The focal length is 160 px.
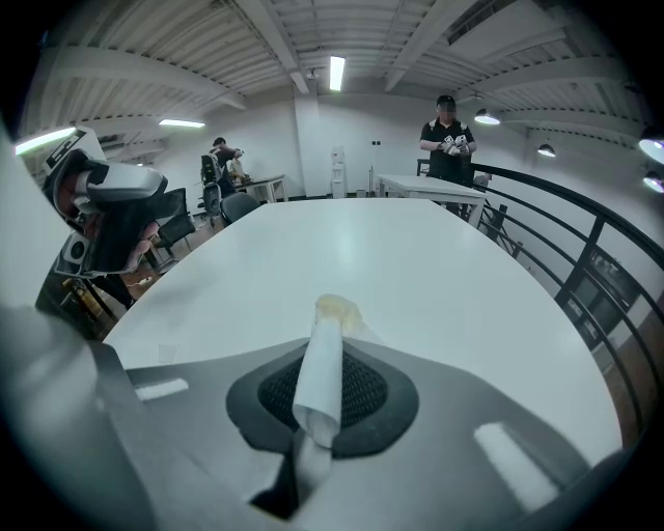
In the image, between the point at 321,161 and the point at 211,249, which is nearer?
the point at 211,249

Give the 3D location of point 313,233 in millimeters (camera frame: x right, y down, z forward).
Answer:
(-31, -48, 272)

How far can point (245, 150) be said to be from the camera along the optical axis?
2.999m

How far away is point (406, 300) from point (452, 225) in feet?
0.811

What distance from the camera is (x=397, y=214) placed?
332 mm

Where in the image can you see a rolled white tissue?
(323,364)

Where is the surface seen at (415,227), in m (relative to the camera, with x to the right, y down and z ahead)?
(0.155, -0.062, 0.267)

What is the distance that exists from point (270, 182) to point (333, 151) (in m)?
1.678

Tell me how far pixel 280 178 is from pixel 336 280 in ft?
9.907

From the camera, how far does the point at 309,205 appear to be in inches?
17.12

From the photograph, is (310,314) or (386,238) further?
(386,238)

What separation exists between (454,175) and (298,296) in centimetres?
170.4

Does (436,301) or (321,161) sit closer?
(436,301)

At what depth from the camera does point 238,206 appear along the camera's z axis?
82.0 cm

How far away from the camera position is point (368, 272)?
17.5cm

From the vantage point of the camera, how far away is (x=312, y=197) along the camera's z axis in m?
3.548

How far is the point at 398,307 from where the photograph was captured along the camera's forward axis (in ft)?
0.426

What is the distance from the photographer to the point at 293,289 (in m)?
0.160
